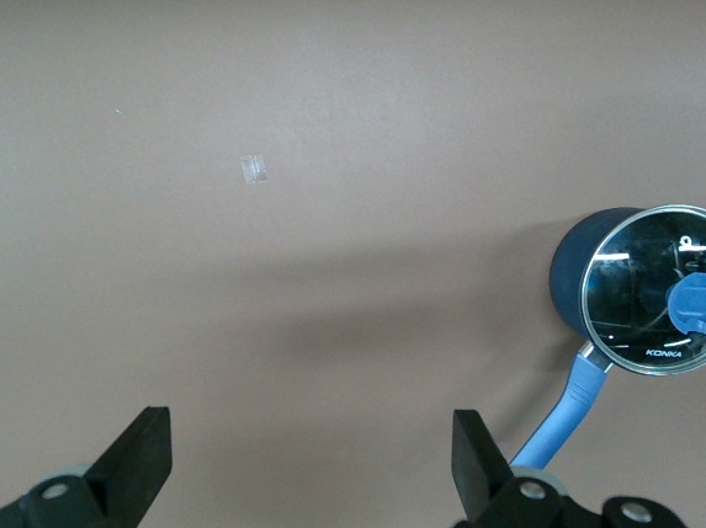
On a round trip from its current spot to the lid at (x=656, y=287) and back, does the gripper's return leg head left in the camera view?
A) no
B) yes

B) yes

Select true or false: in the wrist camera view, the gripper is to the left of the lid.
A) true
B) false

A) true

